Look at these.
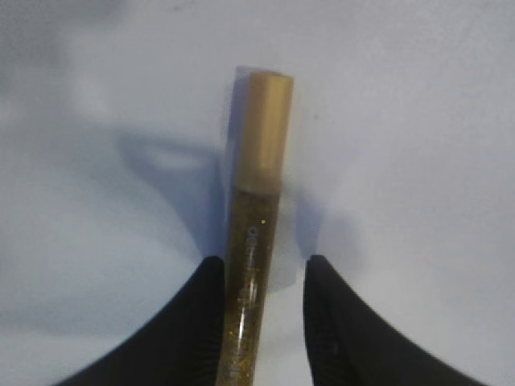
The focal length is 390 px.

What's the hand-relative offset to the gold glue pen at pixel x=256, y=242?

0.3 centimeters left, 1.8 centimeters up and 0.2 centimeters forward.

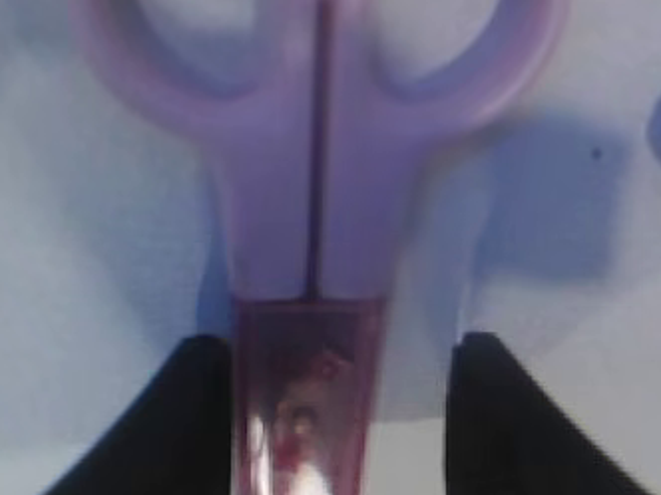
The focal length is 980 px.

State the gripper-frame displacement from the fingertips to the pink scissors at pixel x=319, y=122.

0.3 centimeters left, 3.9 centimeters up and 0.5 centimeters forward, relative to the hand.

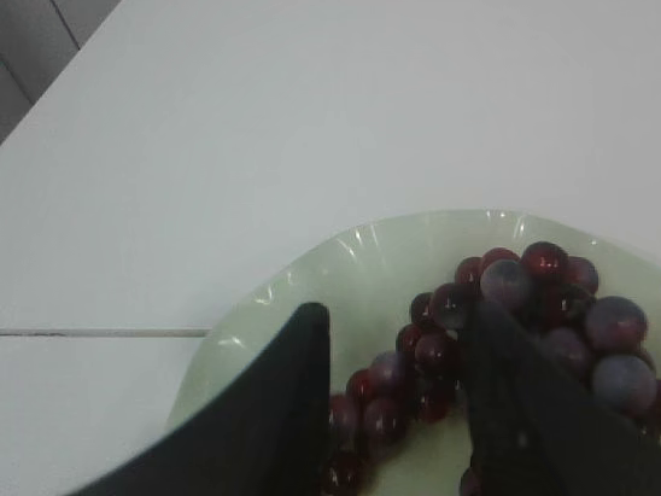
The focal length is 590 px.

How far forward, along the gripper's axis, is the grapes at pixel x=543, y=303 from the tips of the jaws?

Roughly 8.9 centimeters.

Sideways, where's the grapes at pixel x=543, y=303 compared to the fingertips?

5.4 centimeters right, more or less.

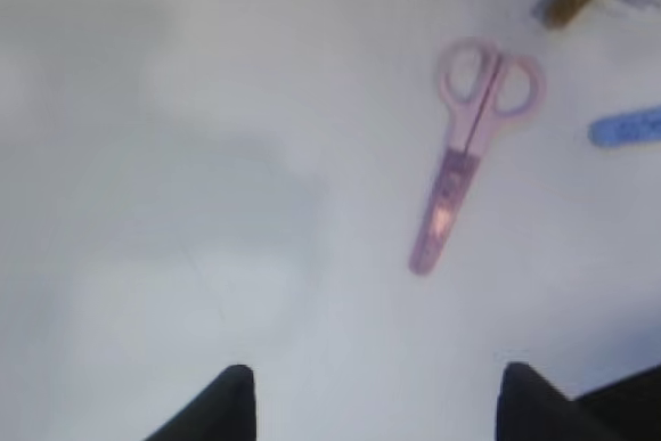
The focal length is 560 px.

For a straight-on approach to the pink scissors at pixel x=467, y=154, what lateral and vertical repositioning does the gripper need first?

Roughly 4.8 centimeters right and 2.1 centimeters up.

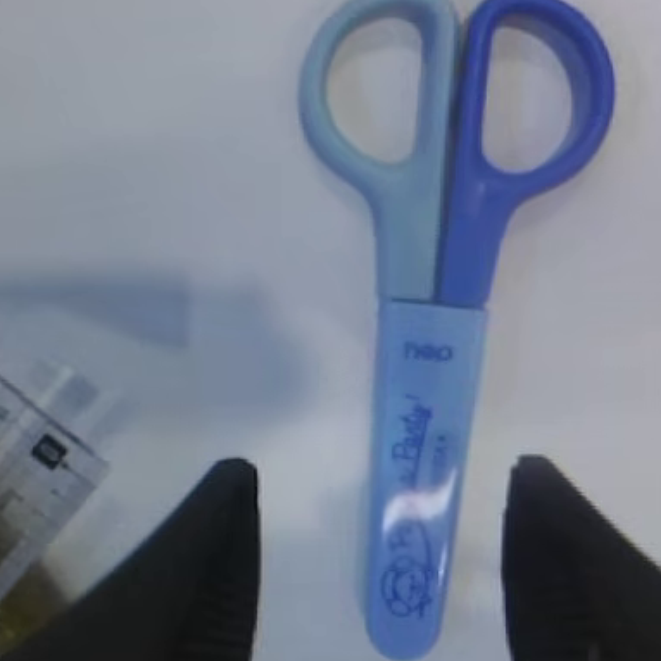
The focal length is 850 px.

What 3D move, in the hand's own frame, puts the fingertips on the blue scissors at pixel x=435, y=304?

0.9 centimeters right, 2.0 centimeters up and 4.1 centimeters forward to get there.

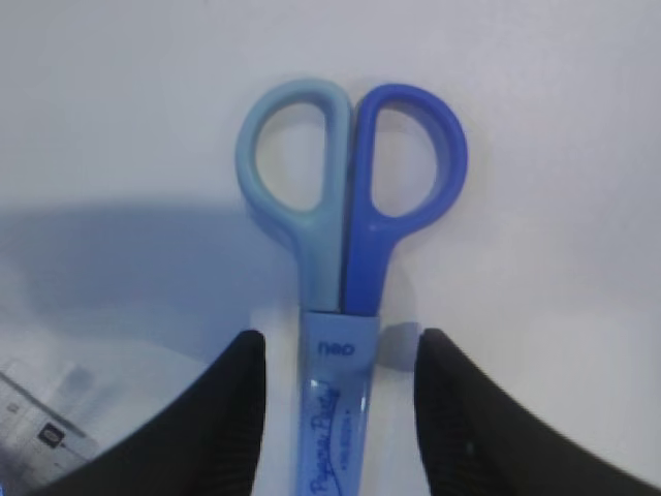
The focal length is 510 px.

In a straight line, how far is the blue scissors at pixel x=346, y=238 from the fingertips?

Close to 3.4 centimeters.

